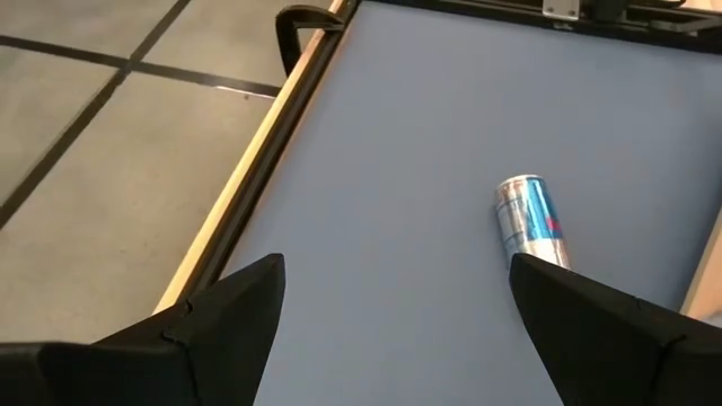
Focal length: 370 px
**need to line the fingers up with the can, which way, left or right?
a. right
b. left**
a. right

**How far is the can beyond where the jaws currently end, along the gripper axis?
a. 348 millimetres
b. 219 millimetres
c. 555 millimetres**
b. 219 millimetres

